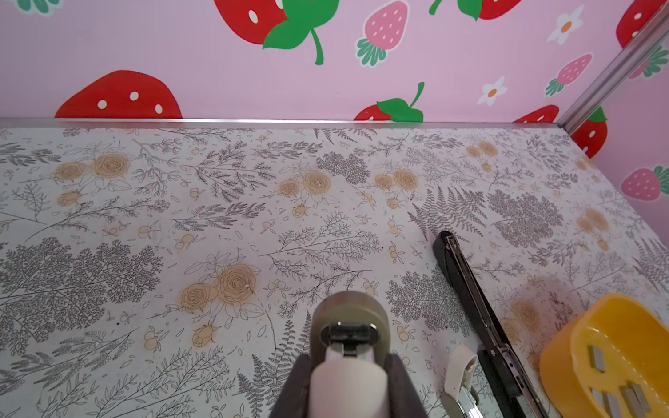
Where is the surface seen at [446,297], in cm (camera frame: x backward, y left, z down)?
(-37.6, -14.4, 10.6)

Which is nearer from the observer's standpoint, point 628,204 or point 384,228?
point 384,228

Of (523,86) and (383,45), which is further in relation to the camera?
(523,86)

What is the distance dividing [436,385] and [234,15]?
477 mm

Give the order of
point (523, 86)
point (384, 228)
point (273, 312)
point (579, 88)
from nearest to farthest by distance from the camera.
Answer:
1. point (273, 312)
2. point (384, 228)
3. point (523, 86)
4. point (579, 88)

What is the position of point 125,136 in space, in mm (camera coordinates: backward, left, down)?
(-418, 283, -94)

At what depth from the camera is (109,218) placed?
1.160 feet

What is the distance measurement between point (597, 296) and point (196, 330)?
53.5cm

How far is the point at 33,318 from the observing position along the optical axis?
29.0 centimetres

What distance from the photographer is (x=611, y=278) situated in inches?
17.52

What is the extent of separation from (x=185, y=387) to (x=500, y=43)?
0.637 meters

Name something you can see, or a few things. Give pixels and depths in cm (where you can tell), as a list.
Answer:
- long black stapler (466, 284): 35.9 cm
- small whitish stapler (350, 321): 9.8 cm
- yellow tray (581, 363)

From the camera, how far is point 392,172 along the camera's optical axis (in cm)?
47.9

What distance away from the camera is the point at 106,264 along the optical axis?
0.326 meters

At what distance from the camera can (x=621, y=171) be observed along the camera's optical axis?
0.620 metres

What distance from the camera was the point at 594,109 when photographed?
0.655 m

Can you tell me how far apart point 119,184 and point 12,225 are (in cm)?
9.9

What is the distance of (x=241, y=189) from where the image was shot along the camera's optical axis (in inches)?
16.05
